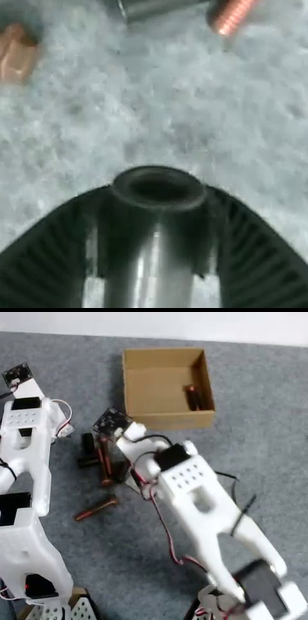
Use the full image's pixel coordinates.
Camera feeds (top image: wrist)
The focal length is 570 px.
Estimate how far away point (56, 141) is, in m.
0.180
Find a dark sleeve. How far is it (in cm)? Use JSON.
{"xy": [146, 299], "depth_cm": 11.4}
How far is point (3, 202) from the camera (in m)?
0.180
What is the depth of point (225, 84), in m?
0.184
